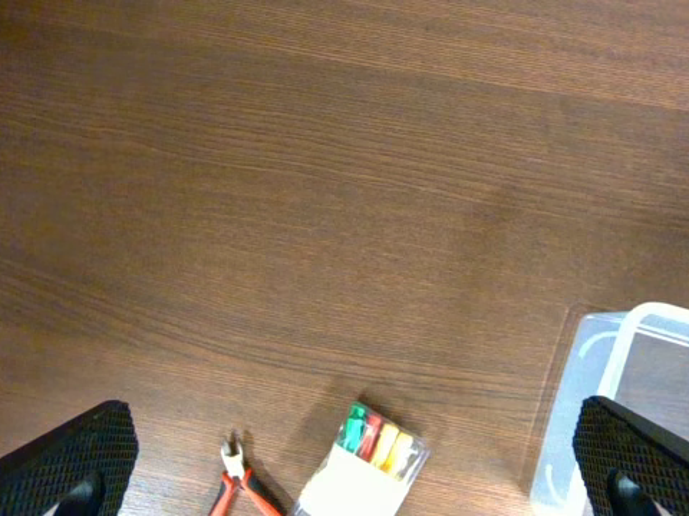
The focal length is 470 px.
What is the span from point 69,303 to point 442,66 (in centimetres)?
38.8

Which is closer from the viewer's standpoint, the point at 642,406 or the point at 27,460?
the point at 27,460

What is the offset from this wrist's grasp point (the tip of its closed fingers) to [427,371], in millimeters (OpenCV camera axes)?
(66, 60, 286)

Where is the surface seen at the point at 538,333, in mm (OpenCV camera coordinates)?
(159, 62, 376)

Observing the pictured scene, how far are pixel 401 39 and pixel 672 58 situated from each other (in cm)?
23.1

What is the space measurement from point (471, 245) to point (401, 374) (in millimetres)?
122

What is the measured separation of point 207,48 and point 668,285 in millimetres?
446

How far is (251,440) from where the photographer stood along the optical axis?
390 mm

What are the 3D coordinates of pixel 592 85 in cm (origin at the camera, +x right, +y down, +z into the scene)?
(21.1, -14.8, 38.9)

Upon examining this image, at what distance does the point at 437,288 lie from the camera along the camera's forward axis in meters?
0.39

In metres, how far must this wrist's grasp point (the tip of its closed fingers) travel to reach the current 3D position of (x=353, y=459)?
0.28

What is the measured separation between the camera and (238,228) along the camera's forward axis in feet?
1.33

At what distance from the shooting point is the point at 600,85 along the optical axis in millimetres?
388

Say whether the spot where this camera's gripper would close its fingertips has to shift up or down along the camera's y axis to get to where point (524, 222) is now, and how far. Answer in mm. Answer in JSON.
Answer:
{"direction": "up", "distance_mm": 63}

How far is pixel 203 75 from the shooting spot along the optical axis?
422 millimetres

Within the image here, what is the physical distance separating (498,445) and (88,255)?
0.39 m

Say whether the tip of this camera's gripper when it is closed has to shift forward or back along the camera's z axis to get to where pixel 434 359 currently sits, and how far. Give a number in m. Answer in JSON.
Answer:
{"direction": "forward", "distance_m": 0.286}

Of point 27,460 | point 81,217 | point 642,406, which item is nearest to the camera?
point 27,460

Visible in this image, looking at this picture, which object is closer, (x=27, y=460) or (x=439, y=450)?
(x=27, y=460)

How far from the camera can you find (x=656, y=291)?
0.37 m

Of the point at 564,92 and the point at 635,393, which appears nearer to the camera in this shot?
the point at 635,393

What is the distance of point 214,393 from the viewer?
0.40m

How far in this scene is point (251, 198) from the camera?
408mm

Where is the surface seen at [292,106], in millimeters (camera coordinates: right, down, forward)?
(-46, -133, 412)

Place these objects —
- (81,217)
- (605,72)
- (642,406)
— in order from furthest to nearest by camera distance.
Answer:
(81,217), (605,72), (642,406)

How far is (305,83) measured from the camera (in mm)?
413

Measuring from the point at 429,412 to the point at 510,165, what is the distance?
216 mm
